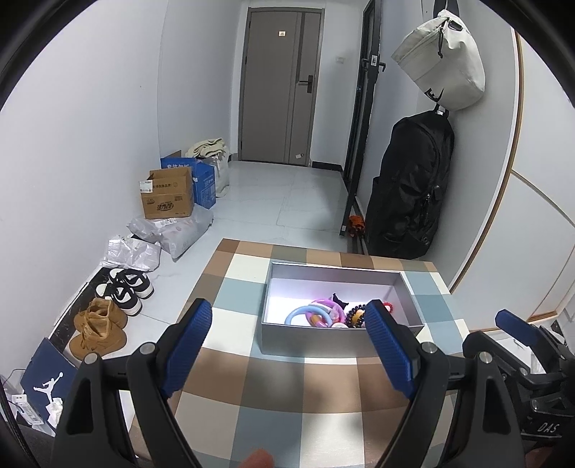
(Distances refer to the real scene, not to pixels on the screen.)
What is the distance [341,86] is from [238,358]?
2556mm

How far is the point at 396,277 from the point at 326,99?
2.374 m

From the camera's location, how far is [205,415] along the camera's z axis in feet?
0.529

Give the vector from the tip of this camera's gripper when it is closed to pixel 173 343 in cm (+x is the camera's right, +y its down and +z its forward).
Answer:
(-4.2, 0.2, -6.2)

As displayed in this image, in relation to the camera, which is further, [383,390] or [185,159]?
[185,159]

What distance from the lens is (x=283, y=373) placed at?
216mm

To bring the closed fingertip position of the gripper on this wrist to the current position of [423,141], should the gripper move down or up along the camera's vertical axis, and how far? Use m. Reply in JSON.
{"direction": "up", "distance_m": 0.284}

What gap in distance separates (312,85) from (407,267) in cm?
233.3

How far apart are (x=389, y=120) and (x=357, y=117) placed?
1072 millimetres

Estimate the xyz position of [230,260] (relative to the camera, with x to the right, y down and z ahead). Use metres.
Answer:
(-0.096, 0.026, 0.368)

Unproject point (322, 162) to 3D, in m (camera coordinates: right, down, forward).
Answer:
(0.409, -0.964, 2.439)

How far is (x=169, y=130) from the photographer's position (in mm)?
1137

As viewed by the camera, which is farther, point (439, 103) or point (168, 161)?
point (168, 161)

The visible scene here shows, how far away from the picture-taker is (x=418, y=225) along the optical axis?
50.7 cm

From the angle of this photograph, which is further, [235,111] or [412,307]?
[235,111]

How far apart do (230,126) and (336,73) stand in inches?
52.68

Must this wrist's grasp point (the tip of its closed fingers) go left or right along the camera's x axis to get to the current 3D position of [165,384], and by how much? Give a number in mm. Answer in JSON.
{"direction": "left", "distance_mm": 40}

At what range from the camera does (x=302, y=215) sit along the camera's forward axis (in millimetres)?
1448

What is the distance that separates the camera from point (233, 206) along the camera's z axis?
4.845 ft

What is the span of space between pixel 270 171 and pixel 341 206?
0.944m

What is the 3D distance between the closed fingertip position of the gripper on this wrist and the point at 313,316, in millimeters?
152

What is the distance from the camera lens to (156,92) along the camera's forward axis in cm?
86.0

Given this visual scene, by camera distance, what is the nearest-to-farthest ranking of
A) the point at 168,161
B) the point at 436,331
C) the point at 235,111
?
the point at 436,331 < the point at 168,161 < the point at 235,111

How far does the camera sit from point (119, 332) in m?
0.563

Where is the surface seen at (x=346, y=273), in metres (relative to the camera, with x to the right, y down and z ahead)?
(0.079, 0.036, 0.283)

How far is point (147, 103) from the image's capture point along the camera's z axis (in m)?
0.833

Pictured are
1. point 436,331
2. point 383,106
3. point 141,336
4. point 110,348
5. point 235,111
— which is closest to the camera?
point 436,331
